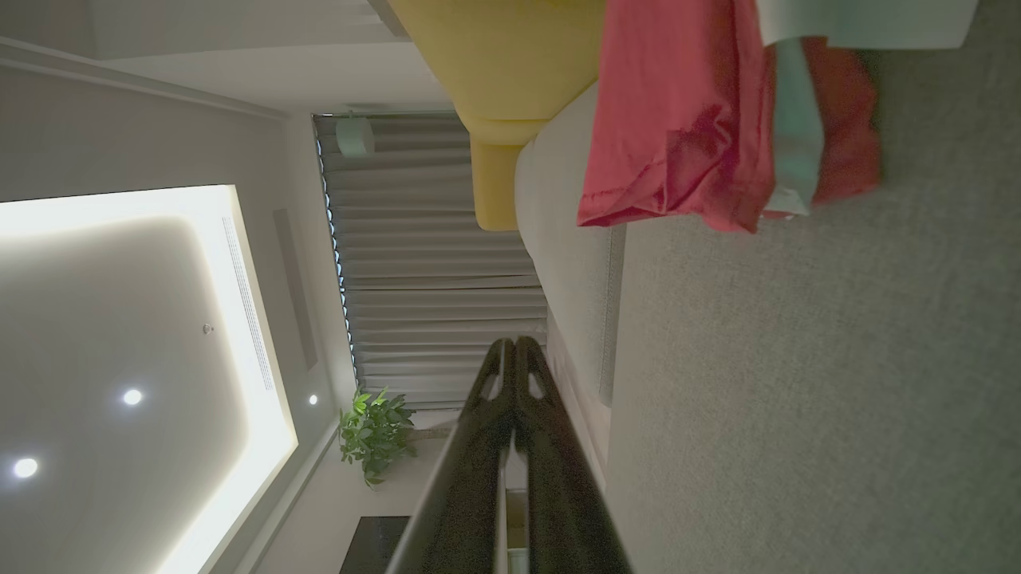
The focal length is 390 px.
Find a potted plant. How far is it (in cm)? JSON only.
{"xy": [377, 421], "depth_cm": 344.1}
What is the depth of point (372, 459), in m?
3.390
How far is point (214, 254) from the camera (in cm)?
254.5
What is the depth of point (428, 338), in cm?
402.2
